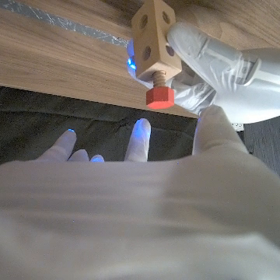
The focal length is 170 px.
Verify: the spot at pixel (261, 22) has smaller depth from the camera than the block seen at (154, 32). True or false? False.
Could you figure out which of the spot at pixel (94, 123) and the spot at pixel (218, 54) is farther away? The spot at pixel (94, 123).
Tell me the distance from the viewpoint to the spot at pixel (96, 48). About 30.9 centimetres.
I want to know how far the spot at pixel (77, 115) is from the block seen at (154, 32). About 40.7 centimetres.
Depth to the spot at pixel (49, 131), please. About 44.9 centimetres.
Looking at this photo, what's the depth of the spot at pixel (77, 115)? About 50.0 centimetres.
